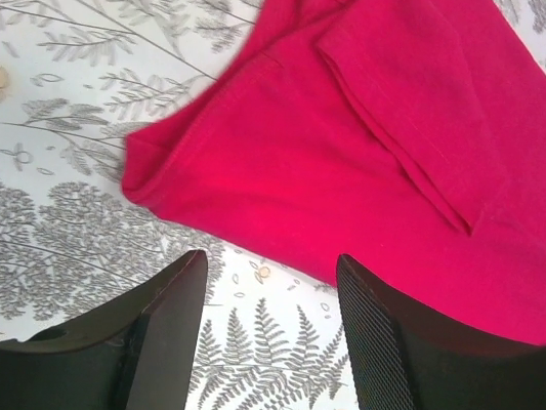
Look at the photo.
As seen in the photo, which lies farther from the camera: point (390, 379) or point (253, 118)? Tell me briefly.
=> Point (253, 118), I'd say.
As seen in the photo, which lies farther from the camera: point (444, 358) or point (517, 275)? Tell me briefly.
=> Point (517, 275), I'd say.
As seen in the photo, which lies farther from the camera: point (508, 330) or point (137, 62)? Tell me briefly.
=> Point (508, 330), I'd say.
